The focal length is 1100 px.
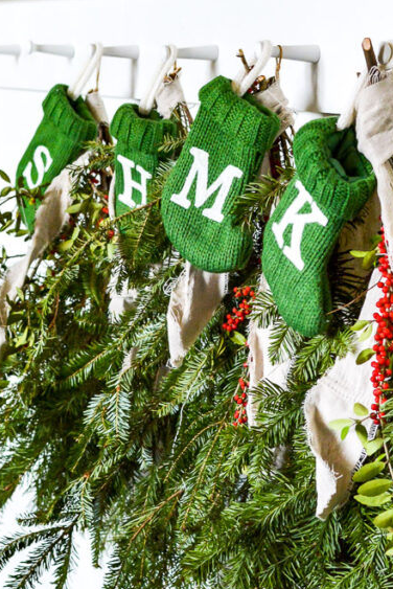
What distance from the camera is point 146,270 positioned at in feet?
3.73

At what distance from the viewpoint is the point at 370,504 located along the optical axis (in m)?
0.81

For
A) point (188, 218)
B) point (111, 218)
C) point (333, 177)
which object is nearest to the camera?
point (333, 177)

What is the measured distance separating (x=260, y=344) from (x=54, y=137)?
51 cm

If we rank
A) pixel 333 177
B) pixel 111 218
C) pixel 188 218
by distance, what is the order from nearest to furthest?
pixel 333 177 → pixel 188 218 → pixel 111 218

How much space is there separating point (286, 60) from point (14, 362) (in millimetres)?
523

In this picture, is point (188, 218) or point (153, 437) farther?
point (153, 437)

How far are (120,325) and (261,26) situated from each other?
0.35 m

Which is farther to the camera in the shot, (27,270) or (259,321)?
(27,270)

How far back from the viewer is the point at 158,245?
1.10 meters

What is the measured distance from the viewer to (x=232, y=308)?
1104mm

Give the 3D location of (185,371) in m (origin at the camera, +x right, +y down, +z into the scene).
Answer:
(-0.01, 0.08, 1.09)

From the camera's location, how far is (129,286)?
1.14 meters

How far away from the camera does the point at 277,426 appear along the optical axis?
940mm

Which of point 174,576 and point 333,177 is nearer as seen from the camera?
point 333,177

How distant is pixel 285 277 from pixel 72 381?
421 millimetres

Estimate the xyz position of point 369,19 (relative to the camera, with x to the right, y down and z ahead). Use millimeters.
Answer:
(158, -252, 995)

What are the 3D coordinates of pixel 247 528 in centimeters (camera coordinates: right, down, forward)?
(5, 21, 99)

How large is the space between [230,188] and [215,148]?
5 centimetres

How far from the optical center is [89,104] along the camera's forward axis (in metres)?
1.36

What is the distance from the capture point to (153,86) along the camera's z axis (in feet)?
3.85

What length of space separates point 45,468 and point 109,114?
0.50 meters

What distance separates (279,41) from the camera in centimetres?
112
